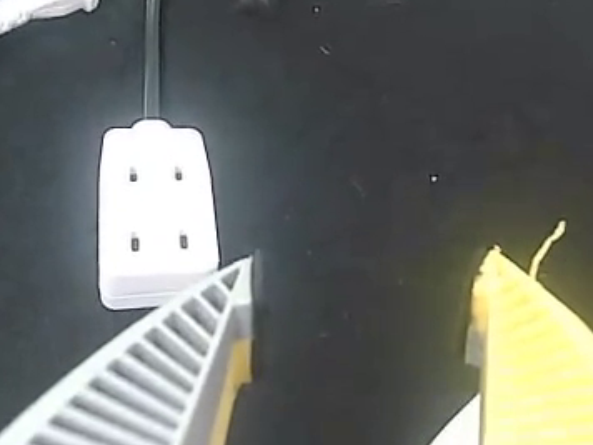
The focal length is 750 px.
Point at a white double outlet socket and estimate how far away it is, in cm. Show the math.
Position in the image: (154, 212)
Opposite edges: (99, 216), (215, 211)
Size in pixels = sqrt((215 - 99)**2 + (216 - 211)**2) = 116 px
Real size ~ 3.0 cm
Depth = focal length * real size / size in pixels = 750 * 3.0 / 116 = 19.4 cm
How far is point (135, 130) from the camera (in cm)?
21.5
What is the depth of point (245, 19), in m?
0.279
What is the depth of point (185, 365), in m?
0.097
